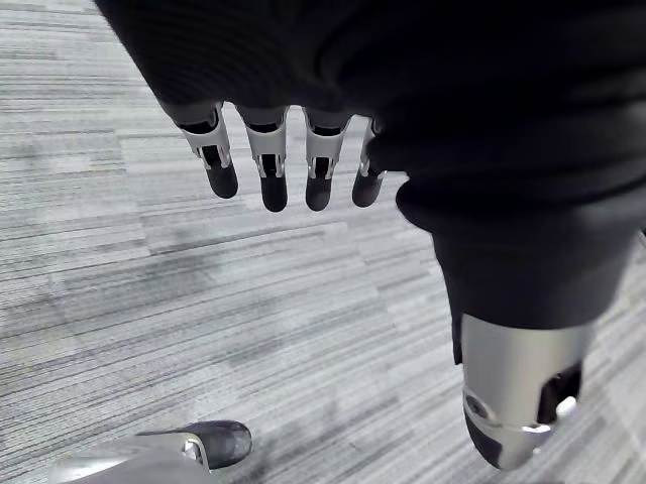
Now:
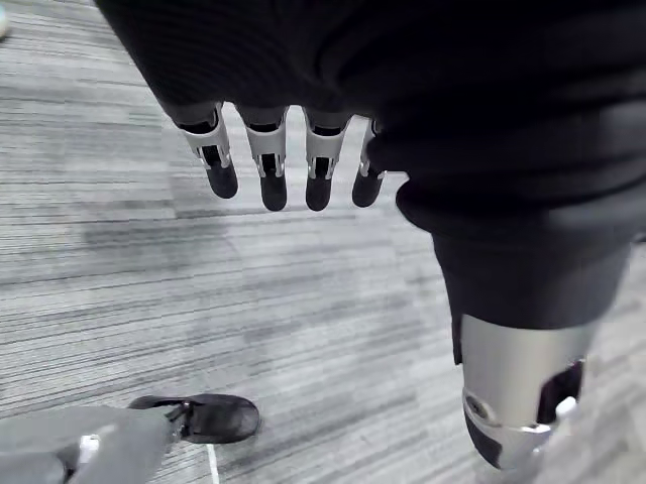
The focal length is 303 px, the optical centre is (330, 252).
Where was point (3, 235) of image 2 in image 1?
out of view
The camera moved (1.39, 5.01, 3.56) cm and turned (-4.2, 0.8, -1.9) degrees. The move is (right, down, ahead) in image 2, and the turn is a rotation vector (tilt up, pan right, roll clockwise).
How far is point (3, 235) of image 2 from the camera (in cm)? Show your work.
Match in image 1: out of view, so can't triangulate
Depth by eye: about 45.2 cm
